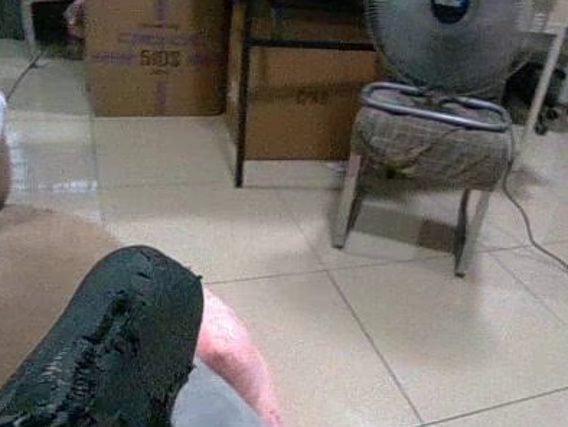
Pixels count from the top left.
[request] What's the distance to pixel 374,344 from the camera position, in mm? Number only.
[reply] 1335
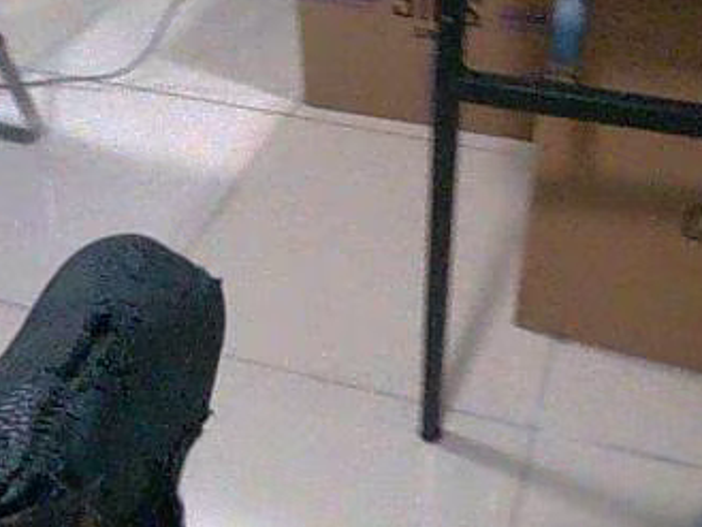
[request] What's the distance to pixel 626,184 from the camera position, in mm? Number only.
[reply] 872
